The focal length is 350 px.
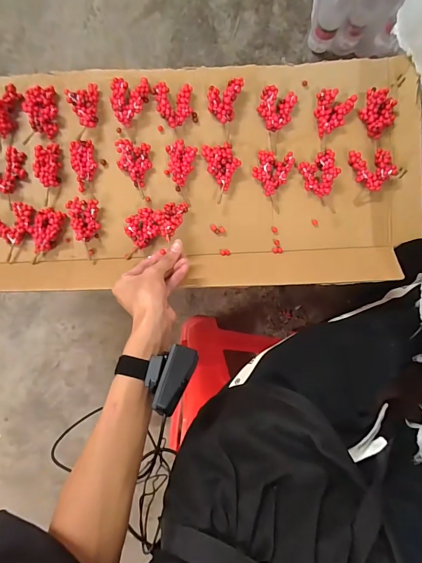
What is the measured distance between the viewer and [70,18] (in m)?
0.973

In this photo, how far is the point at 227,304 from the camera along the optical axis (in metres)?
1.015

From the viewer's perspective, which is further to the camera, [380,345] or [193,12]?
[193,12]

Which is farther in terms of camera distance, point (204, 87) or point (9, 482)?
point (9, 482)

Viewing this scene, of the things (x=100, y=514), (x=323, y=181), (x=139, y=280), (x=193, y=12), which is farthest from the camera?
(x=193, y=12)

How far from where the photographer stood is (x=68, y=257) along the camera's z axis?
530 mm

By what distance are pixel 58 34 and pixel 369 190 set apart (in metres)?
0.990

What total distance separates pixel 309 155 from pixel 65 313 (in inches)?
32.73

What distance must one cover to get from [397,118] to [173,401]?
51.3 centimetres

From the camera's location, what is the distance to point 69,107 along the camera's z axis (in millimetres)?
505

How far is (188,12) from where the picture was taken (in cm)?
97.4

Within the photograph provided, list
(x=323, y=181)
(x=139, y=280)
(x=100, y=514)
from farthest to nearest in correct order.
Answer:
(x=323, y=181)
(x=139, y=280)
(x=100, y=514)

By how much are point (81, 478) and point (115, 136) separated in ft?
1.466

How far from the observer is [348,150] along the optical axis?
51.3 cm

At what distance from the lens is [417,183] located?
50.3 centimetres

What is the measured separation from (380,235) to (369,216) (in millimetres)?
33

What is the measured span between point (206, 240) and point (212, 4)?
0.843 meters

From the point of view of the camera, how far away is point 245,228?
524mm

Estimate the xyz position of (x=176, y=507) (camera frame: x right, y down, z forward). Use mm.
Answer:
(-36, 237, 362)

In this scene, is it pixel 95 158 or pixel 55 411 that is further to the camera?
pixel 55 411

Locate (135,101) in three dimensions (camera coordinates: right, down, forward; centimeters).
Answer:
(-10.8, -25.8, 49.4)

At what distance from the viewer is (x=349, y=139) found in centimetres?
51.3

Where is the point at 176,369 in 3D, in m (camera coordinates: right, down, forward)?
(-0.036, 0.092, 0.361)
